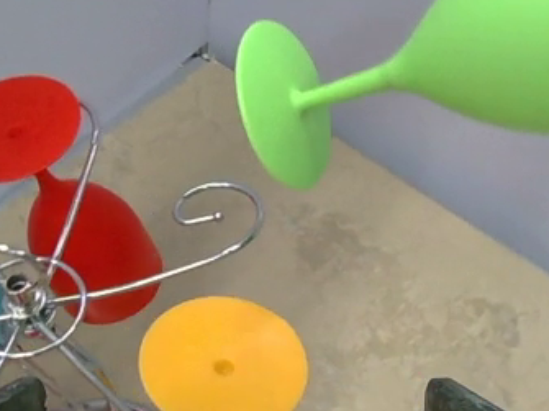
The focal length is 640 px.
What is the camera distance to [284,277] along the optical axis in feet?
2.323

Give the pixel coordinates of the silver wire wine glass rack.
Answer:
[23, 297]

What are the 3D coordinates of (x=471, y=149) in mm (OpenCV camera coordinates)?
(233, -65, 770)

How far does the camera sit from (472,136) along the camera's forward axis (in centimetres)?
75.8

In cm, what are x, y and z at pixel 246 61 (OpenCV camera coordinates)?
(-1.2, -5.9, 27.2)

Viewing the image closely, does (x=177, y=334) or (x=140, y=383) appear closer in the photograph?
(x=177, y=334)

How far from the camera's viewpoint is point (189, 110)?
854mm

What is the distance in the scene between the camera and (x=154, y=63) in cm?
87.6

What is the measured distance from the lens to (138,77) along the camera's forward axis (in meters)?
0.861

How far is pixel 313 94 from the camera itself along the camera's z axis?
0.955ft

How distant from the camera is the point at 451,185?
0.818 m

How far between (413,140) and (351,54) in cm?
13.0

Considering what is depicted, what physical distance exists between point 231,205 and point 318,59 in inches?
8.97

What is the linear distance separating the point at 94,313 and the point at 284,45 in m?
0.245

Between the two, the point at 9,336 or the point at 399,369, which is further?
the point at 399,369

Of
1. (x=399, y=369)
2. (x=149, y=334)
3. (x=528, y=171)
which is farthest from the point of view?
(x=528, y=171)

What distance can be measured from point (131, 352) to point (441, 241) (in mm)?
382

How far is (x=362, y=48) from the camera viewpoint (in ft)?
2.579
